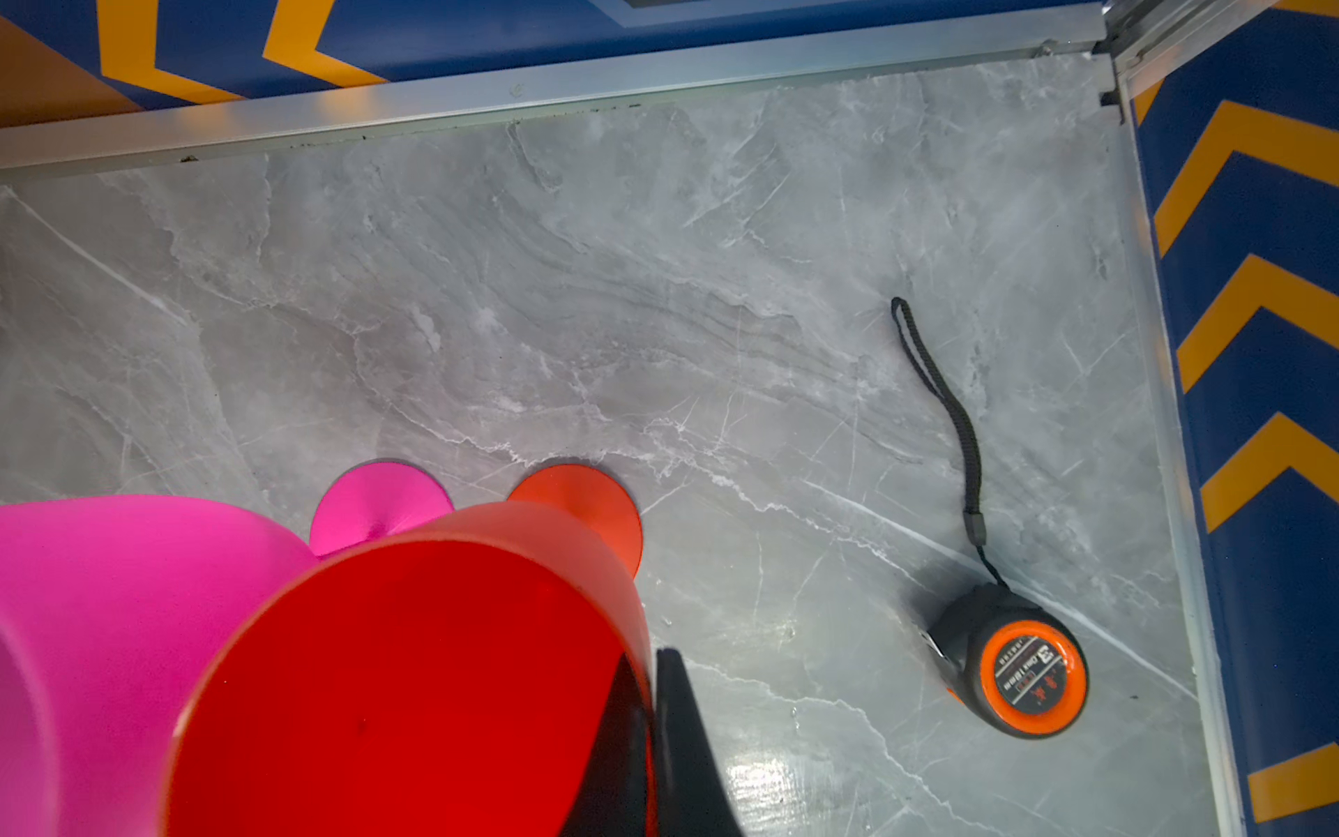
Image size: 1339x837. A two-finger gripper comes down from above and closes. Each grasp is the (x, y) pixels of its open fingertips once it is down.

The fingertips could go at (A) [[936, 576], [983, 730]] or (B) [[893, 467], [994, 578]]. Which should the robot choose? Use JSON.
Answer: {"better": "A", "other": "finger_hits_object"}

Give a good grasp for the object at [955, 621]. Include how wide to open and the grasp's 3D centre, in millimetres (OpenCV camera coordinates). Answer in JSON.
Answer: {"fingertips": [[903, 647], [1032, 590]], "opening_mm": 71, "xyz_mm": [158, 100, 235]}

